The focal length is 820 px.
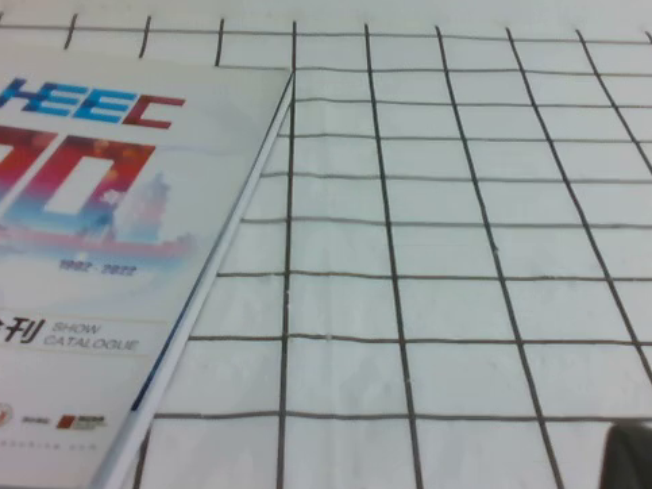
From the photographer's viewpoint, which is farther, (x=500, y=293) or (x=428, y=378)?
(x=500, y=293)

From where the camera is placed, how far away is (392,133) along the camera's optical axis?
18.22 inches

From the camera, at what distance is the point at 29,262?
34.9cm

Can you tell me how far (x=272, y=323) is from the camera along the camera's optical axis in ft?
1.118

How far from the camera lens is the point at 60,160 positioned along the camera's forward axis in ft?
1.351

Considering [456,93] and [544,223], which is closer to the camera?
[544,223]

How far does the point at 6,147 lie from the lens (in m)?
0.417

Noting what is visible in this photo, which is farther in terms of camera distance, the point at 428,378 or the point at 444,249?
the point at 444,249

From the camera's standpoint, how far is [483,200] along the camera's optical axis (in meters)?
0.417

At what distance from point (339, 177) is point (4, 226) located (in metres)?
0.163

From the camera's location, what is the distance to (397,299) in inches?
14.02

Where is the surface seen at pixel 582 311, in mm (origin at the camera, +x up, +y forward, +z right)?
(-29, 355, 111)

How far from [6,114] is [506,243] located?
271mm

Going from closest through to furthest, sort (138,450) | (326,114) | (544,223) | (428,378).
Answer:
(138,450) < (428,378) < (544,223) < (326,114)

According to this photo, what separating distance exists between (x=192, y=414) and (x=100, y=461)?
4.2 centimetres

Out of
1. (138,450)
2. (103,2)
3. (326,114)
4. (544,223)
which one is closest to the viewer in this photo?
(138,450)

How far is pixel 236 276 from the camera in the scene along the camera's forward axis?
0.363 m

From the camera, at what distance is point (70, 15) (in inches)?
21.91

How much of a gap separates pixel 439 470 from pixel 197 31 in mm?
363

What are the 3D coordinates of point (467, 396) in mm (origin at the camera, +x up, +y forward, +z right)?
(-59, 316, 55)

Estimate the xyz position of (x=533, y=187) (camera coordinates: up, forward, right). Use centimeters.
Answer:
(3.0, 42.7, 10.8)

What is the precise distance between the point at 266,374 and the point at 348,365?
0.033m

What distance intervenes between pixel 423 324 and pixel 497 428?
5.8 centimetres
